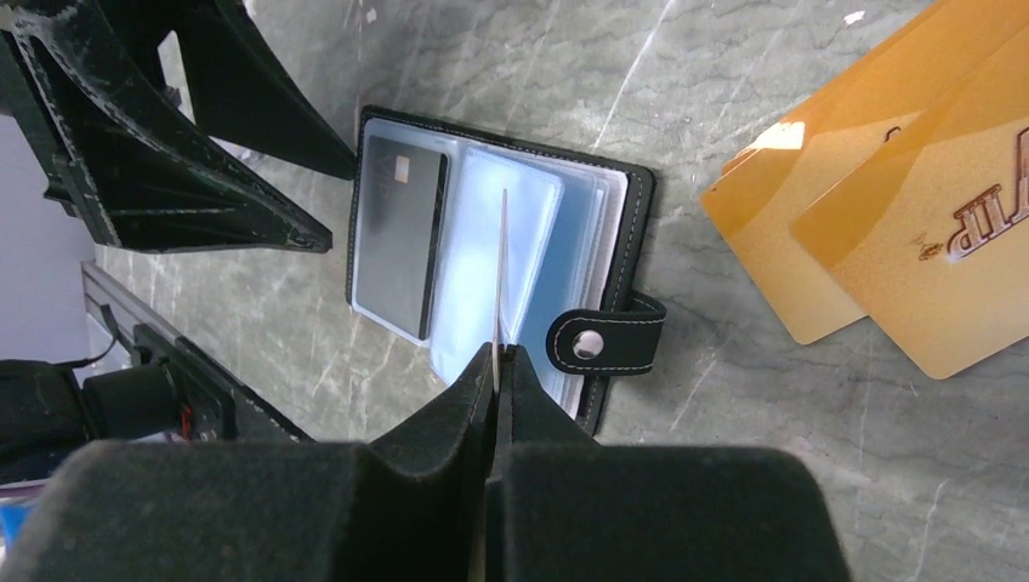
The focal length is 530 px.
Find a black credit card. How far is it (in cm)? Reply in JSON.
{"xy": [402, 169], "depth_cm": 23.4}
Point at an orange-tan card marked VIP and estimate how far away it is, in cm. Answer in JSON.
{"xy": [916, 229], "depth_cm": 13.0}
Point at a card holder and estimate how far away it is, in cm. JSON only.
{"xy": [584, 324], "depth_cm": 15.7}
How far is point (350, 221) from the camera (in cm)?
28.3
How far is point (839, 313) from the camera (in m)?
0.144
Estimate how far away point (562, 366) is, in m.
0.162
